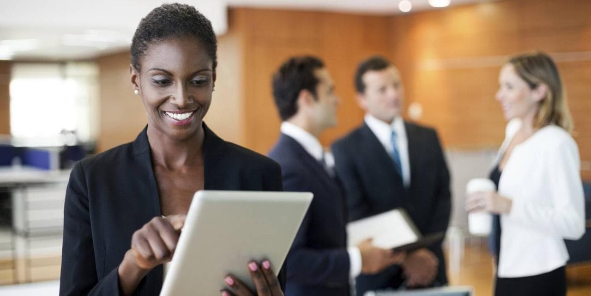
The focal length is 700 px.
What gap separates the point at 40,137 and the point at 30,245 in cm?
752

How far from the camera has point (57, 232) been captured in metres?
8.98

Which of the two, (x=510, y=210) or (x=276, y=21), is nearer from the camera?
(x=510, y=210)

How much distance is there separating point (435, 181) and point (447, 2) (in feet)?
22.6

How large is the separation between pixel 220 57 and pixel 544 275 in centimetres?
822

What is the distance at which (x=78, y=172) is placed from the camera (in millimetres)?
1238

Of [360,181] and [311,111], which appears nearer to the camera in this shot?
[311,111]

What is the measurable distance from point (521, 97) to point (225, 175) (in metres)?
1.61

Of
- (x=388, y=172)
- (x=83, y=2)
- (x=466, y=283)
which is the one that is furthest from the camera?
(x=83, y=2)

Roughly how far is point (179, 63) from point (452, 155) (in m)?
5.89

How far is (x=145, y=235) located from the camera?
1.03m

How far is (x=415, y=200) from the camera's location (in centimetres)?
319

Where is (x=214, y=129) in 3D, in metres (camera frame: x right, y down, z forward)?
(-1.19, -0.27, 10.20)

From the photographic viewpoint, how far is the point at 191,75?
1206 mm

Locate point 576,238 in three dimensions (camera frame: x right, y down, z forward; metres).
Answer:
(1.00, 0.32, 2.49)

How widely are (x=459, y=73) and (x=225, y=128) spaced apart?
11.3 feet

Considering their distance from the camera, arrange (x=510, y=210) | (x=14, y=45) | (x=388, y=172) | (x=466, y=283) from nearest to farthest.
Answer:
(x=510, y=210) < (x=388, y=172) < (x=466, y=283) < (x=14, y=45)

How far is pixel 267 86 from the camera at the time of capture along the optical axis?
10.1 meters

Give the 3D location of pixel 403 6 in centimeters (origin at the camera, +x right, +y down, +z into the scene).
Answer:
(159, -208, 1031)

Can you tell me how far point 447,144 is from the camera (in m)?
10.1

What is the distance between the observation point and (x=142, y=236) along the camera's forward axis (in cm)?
104

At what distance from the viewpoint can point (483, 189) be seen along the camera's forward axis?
248 centimetres

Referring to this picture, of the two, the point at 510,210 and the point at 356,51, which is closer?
the point at 510,210
